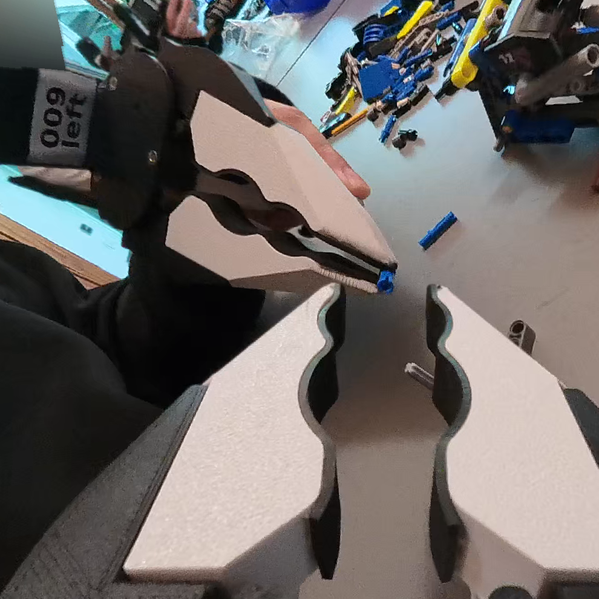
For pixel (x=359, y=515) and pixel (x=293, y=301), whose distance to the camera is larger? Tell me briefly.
I think pixel (x=293, y=301).
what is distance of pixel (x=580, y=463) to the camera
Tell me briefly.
Roughly 69 mm from the viewpoint.
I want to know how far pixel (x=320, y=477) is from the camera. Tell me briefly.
That's 74 mm.
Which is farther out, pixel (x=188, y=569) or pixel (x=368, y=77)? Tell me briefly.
Pixel (x=368, y=77) is deeper.
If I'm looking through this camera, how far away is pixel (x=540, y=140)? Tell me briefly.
The depth is 214 mm.
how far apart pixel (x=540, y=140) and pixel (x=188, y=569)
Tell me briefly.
roughly 224 mm
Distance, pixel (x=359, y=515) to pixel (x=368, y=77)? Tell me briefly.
The distance is about 363 mm.
